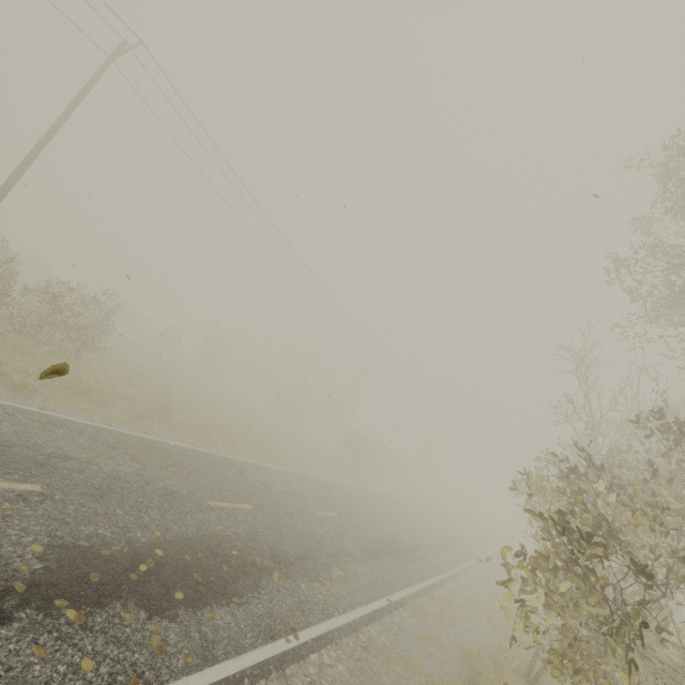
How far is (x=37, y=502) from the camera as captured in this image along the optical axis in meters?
5.13

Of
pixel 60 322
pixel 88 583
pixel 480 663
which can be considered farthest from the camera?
pixel 60 322

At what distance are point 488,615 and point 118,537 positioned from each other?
1259cm

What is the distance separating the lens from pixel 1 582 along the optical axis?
376 centimetres

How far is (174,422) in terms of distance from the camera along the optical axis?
1362cm

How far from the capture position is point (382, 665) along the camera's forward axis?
21.4 feet

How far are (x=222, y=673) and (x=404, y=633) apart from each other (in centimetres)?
551

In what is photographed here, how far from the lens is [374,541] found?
12625 mm

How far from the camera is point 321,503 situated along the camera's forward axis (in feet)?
44.0

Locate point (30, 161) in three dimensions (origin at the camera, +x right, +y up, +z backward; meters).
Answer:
(-11.12, 6.46, -12.20)

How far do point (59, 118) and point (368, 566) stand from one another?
61.8 ft

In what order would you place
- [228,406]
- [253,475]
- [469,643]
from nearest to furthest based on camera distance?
[469,643] < [253,475] < [228,406]

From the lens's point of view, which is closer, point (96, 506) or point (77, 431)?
point (96, 506)

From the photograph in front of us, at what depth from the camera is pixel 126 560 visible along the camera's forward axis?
5.06 metres

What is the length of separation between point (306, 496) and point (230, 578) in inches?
294

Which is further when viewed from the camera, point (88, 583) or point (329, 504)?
point (329, 504)

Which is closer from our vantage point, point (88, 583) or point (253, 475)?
point (88, 583)

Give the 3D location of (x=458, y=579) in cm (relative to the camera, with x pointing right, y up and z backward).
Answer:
(507, -1034, -1495)

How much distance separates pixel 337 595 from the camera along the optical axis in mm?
7613

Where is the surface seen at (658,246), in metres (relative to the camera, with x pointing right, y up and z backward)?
(8.59, 2.60, -9.30)

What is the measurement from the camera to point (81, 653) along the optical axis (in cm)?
358
